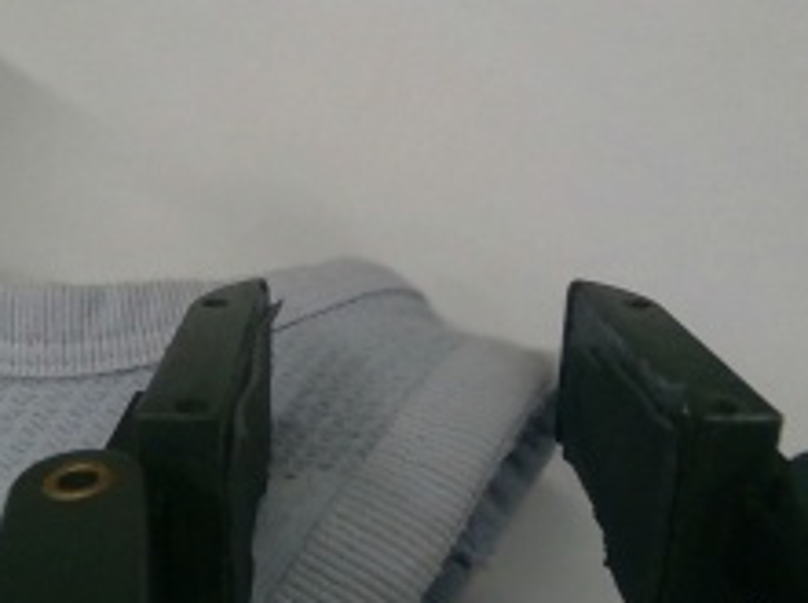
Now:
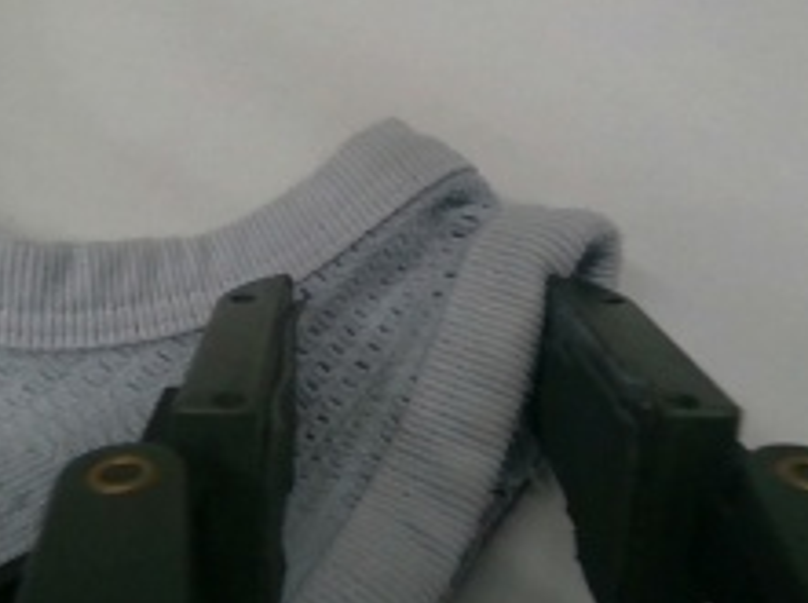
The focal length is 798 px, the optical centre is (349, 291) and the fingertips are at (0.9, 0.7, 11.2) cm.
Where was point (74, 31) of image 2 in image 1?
[130, 221]
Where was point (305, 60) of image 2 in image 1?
[314, 234]
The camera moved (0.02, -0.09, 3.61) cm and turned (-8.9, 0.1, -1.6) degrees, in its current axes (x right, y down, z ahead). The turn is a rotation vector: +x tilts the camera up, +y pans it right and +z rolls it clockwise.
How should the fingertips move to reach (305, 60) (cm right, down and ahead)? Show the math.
Match in image 1: (314, 234)
Lens distortion: small
With the camera's turn undone = (314, 234) rotated by (8.9, -0.1, 1.6) degrees = (315, 106)
Shift in y = 106 - 60 = 46 px
Pixels from centre = 106 - 291 = -185 px
Depth = (focal length × move down - pixels from centre × move ahead) / shift = (798 × (-0.09) - (-185) × 3.61) / 46 = (-71.82 - (-667.85)) / 46 = 596.03 / 46 = 13.0 cm
Right of the camera = (x - centre x) × depth / focal length = (305 - 349) × 13.0 / 798 = -0.7 cm
Down from the camera = (y - centre y) × depth / focal length = (60 - 291) × 13.0 / 798 = -3.8 cm
Offset = (right, down, depth) - fingertips = (-0.7, -3.8, 13.0) - (0.9, 0.7, 11.2) = (-1.6, -4.5, 1.8) cm
Between the fingers? no
